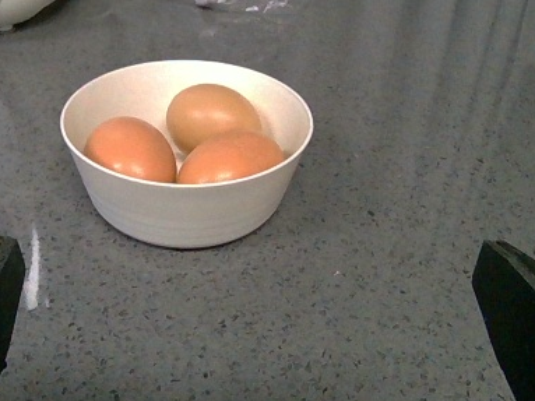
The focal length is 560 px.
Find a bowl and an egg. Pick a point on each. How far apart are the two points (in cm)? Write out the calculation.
Bowl: pixel (162, 214), depth ≈ 23.3 cm
Egg: pixel (126, 144), depth ≈ 25.3 cm
Offset in the image plane ≈ 3.4 cm
Depth offset = 25.3 − 23.3 = 2.0 cm
Total distance = √(offset in the image plane² + depth offset²) = √(3.4² + 2.0²) = 3.9 cm
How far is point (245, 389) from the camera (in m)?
0.193
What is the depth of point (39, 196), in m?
0.286
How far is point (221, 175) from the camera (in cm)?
23.6
